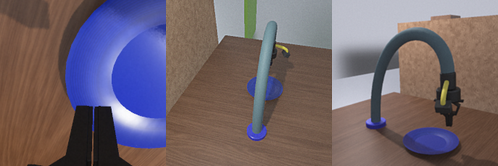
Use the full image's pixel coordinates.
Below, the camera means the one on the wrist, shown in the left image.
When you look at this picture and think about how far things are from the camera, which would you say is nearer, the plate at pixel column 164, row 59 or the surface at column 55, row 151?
the plate at pixel column 164, row 59
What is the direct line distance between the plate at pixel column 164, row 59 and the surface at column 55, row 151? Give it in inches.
8.0 inches
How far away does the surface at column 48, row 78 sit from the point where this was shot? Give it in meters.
0.217 meters
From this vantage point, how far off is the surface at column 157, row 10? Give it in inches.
6.0 inches
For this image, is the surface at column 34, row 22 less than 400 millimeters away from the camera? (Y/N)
Y
